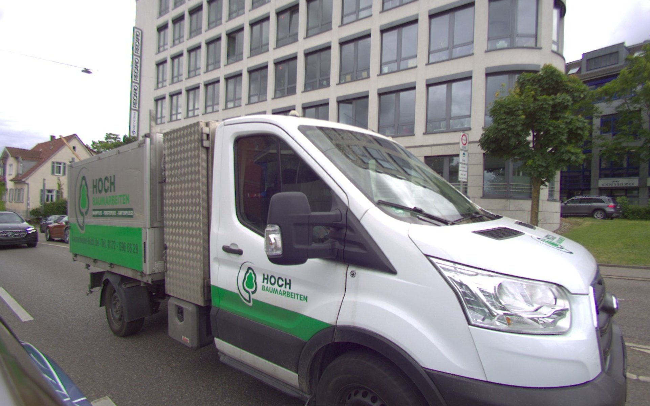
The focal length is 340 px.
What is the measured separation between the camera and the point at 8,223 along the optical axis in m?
14.1

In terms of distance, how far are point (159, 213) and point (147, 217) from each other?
0.30 meters

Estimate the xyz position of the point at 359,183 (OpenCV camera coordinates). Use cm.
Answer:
(46, -21, 391)

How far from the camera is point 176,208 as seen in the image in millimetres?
3124

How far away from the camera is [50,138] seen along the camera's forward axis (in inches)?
2065

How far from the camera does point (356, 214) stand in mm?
2773

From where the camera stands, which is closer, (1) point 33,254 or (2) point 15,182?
(1) point 33,254

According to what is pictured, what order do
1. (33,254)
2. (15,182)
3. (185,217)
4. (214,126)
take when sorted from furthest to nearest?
(15,182) > (33,254) > (185,217) > (214,126)

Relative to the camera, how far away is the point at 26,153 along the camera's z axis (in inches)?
1954

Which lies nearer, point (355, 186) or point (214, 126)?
point (214, 126)

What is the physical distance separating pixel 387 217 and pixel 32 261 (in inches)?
451

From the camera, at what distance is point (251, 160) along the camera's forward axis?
8.98 feet

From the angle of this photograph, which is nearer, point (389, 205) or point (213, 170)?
point (213, 170)

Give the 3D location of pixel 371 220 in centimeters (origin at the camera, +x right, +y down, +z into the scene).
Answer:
(37, 13, 245)

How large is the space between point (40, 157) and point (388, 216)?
204 feet

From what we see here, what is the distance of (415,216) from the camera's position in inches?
119

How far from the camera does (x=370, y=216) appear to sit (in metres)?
2.58

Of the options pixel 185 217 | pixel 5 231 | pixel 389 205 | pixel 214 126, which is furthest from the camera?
pixel 5 231

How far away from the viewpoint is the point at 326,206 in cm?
261

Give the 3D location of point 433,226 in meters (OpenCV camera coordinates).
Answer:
(0.91, 0.19, 2.72)

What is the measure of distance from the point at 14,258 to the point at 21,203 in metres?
45.3

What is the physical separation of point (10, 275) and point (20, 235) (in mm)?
8283

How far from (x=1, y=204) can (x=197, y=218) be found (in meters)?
66.7
